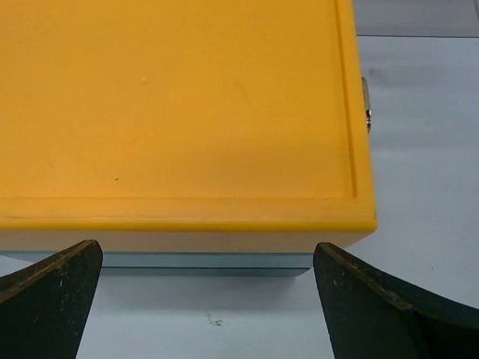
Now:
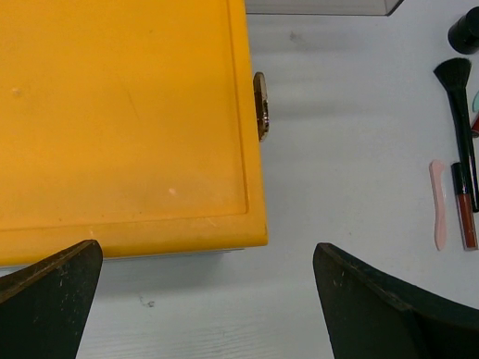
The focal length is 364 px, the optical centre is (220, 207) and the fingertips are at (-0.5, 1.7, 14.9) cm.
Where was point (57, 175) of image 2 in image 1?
[174, 153]
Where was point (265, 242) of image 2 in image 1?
[373, 229]
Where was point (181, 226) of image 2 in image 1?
[288, 206]
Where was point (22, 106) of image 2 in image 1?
[148, 93]
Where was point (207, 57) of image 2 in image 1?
[316, 56]
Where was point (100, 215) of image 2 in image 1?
[211, 190]
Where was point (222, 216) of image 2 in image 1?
[330, 199]
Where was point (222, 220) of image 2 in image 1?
[330, 203]
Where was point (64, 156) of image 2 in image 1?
[181, 137]
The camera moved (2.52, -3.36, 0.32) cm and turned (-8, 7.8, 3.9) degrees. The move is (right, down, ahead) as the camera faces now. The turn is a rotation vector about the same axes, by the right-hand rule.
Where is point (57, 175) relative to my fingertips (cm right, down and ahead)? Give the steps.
In image 1: (174, 153)
Lens distortion: small
With the camera's turn undone = (174, 153) rotated by (8, -7.8, -3.9) degrees = (114, 102)
Parallax in y = 102 - 175 = -73 px
Pixels from centre = 102 - 207 = -105 px
Depth = (focal length · move down - pixels from centre · move ahead) / parallax = (364 · (-3.36) - (-105) · 0.32) / (-73) = (-1223.04 - (-33.6)) / (-73) = -1189.44 / (-73) = 16.3 cm
Right of the camera = (x - centre x) · depth / focal length = (57 - 220) · 16.3 / 364 = -7.3 cm
Down from the camera = (y - centre y) · depth / focal length = (175 - 207) · 16.3 / 364 = -1.4 cm
From the fingertips = (right, down, depth) - fingertips = (-7.3, -1.4, 16.3) - (-0.5, 1.7, 14.9) = (-6.8, -3.1, 1.4) cm
Is that point where the fingertips would close? no
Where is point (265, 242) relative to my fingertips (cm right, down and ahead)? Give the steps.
In image 1: (373, 229)
Lens distortion: small
With the camera's turn undone = (373, 229) rotated by (8, -7.8, -3.9) degrees = (317, 170)
Parallax in y = 170 - 242 = -72 px
Pixels from centre = 170 - 207 = -37 px
Depth = (focal length · move down - pixels from centre · move ahead) / parallax = (364 · (-3.36) - (-37) · 0.32) / (-72) = (-1223.04 - (-11.84)) / (-72) = -1211.2 / (-72) = 16.8 cm
Right of the camera = (x - centre x) · depth / focal length = (265 - 220) · 16.8 / 364 = 2.1 cm
Down from the camera = (y - centre y) · depth / focal length = (242 - 207) · 16.8 / 364 = 1.6 cm
From the fingertips = (right, down, depth) - fingertips = (2.1, 1.6, 16.8) - (-0.5, 1.7, 14.9) = (2.6, -0.1, 1.9) cm
Is that point where the fingertips would close? maybe
